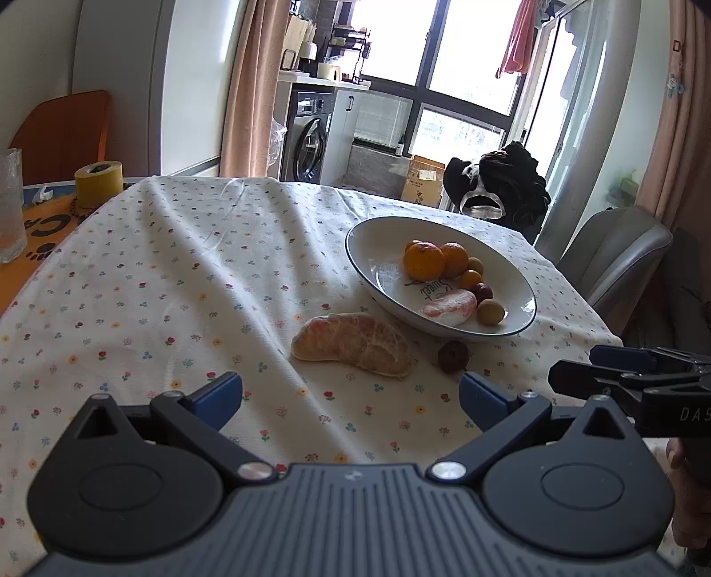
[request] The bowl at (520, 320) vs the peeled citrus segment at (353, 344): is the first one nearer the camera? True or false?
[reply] false
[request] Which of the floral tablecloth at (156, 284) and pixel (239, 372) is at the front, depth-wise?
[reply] pixel (239, 372)
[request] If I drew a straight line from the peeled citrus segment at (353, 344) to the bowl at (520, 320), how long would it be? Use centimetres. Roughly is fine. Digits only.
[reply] 17
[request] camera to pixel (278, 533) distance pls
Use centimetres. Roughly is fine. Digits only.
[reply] 4
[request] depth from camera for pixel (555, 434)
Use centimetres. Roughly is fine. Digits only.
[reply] 8
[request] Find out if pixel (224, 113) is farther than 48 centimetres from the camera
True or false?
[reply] true
